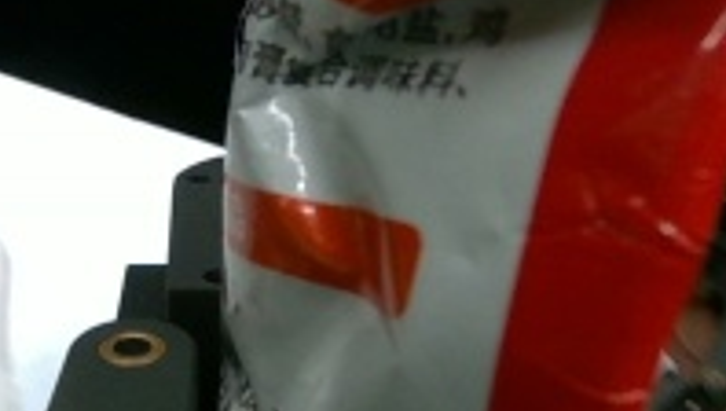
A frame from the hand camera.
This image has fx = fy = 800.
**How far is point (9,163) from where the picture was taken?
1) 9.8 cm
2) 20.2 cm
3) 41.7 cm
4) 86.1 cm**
3)

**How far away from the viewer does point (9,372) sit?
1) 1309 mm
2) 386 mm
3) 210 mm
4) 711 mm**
3)

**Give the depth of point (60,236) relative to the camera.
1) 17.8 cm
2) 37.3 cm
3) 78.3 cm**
2)

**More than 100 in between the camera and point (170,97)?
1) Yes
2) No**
2)

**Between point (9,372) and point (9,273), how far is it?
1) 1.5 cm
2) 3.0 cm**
2)

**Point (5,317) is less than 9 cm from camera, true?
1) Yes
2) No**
2)

